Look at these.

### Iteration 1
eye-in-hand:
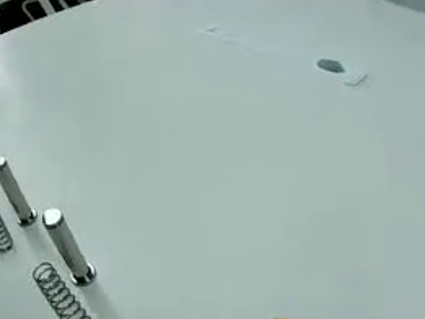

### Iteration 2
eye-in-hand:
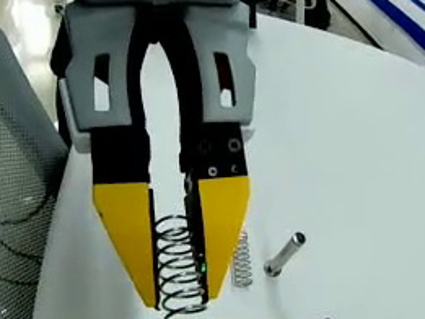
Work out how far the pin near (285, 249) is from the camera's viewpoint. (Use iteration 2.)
About 28.0 centimeters.
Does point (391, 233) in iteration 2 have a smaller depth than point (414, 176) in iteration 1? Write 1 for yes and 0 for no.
0
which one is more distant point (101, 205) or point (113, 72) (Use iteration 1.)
Point (113, 72).
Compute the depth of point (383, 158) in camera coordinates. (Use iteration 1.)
About 28.0 centimeters.
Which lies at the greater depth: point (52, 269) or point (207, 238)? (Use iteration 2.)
Point (52, 269).
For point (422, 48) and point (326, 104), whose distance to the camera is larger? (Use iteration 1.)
Point (422, 48).
